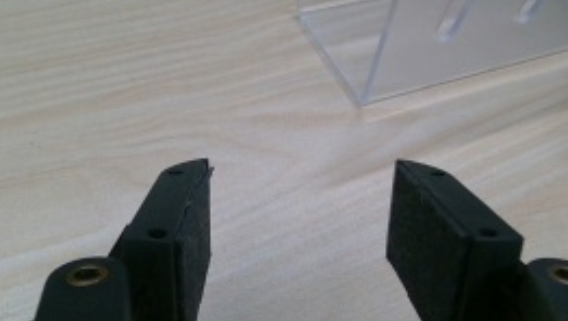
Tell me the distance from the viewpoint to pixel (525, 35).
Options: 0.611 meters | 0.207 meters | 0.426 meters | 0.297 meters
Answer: 0.207 meters
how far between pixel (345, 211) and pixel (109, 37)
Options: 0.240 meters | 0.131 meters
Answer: 0.131 meters
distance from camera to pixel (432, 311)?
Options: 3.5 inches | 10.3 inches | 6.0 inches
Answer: 3.5 inches
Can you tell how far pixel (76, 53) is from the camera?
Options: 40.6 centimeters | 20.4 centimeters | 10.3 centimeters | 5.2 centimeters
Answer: 20.4 centimeters
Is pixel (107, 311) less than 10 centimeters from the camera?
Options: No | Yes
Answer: Yes
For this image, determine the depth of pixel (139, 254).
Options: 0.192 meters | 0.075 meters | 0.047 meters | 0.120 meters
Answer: 0.075 meters
